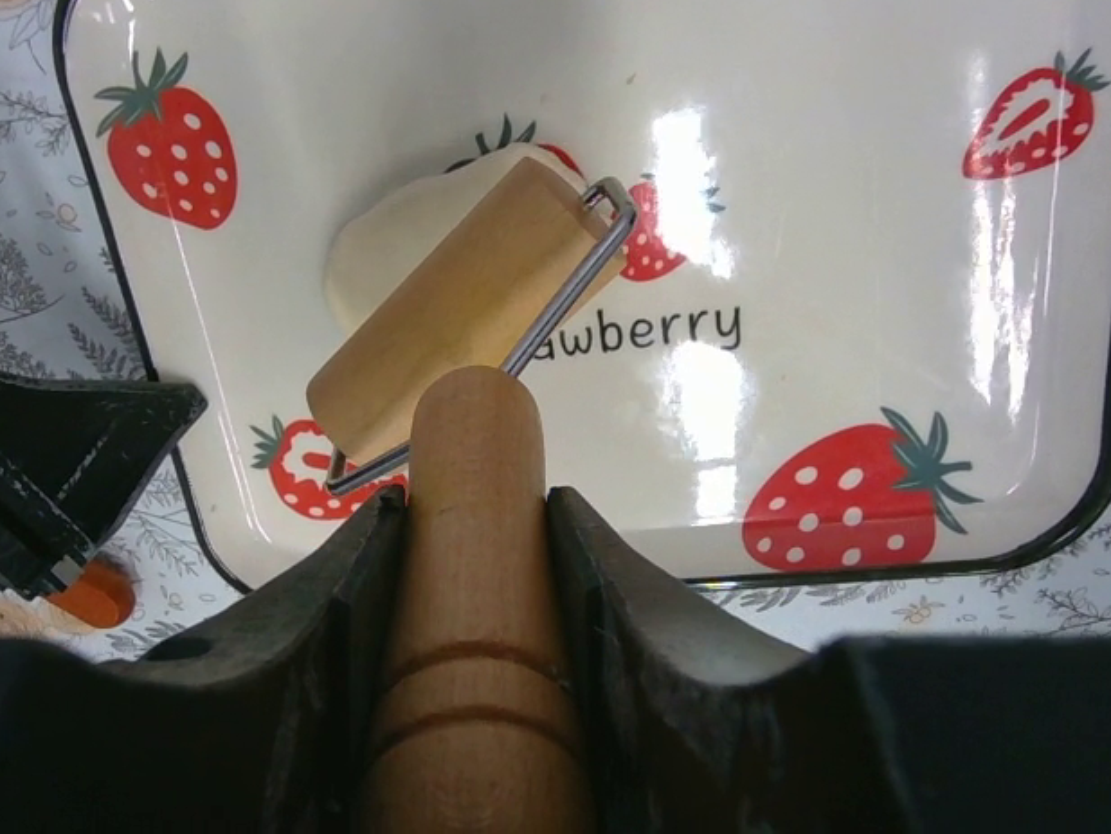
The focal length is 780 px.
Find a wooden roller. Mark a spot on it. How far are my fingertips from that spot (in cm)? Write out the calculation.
Where the fingertips would meet: pixel (478, 506), depth ≈ 14.9 cm
Wooden roller: pixel (451, 319), depth ≈ 20.9 cm
Ahead = object depth - fingertip depth = 20.9 - 14.9 = 6.0 cm
Right of the fingertips ≈ -0.8 cm
Down from the fingertips ≈ -4.3 cm
Distance = √(ahead² + right² + down²) = √(6.0² + (-0.8)² + (-4.3)²) = 7.4 cm
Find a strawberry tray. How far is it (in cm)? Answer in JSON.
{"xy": [854, 346], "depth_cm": 28.4}
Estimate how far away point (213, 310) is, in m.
0.313
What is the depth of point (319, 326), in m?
0.309
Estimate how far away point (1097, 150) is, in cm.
25.0
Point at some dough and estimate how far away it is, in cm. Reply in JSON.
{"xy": [382, 244], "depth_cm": 28.9}
